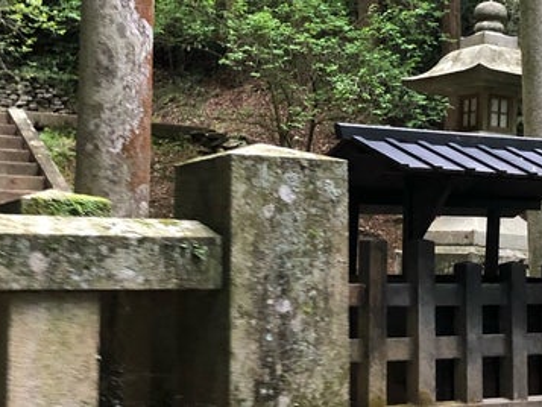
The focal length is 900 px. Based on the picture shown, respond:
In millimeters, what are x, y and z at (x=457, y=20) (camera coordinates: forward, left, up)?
(18840, -3967, 3890)

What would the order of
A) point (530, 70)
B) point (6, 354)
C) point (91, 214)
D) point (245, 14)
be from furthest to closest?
point (245, 14)
point (530, 70)
point (91, 214)
point (6, 354)

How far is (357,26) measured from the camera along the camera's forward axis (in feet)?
56.7

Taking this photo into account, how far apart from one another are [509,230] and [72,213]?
725 centimetres

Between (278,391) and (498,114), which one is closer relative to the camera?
(278,391)

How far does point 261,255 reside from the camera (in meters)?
2.97

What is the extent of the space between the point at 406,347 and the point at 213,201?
1.02 metres

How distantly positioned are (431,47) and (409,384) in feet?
57.3

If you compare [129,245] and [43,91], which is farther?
[43,91]

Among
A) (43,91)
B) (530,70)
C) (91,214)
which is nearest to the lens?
(91,214)

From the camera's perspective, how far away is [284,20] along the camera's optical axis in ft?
52.3

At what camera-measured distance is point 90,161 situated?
7757 mm

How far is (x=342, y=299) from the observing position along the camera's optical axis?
314 centimetres

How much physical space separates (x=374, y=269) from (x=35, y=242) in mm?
1302

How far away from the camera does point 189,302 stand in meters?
3.13

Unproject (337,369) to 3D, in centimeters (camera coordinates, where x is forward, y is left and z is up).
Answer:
(310, -23, -58)

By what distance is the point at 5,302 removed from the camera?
274 cm

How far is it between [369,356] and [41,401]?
1232 millimetres

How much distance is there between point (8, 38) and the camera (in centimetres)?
1824

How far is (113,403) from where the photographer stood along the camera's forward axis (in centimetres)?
345

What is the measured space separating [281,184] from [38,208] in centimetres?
201

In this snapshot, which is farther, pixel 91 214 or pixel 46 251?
pixel 91 214

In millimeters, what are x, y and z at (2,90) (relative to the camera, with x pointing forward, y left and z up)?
(20946, 6142, 2592)
